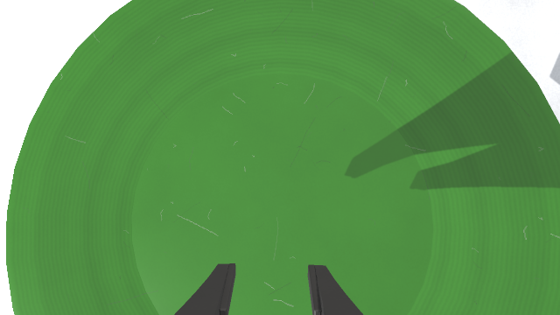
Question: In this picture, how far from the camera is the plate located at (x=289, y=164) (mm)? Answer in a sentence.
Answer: The camera sees the plate located at (x=289, y=164) at a depth of 169 mm.

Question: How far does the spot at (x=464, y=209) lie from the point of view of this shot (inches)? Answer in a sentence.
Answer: The range from the camera to the spot at (x=464, y=209) is 6.1 in.

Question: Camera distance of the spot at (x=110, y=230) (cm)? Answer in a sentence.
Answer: The distance from the camera to the spot at (x=110, y=230) is 17.3 cm.

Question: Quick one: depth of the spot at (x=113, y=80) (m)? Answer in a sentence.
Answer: The depth of the spot at (x=113, y=80) is 0.171 m.

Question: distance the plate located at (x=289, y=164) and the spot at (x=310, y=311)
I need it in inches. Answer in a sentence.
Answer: Going straight from the plate located at (x=289, y=164) to the spot at (x=310, y=311) covers 2.8 in.

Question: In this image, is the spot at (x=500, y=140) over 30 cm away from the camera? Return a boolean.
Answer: False

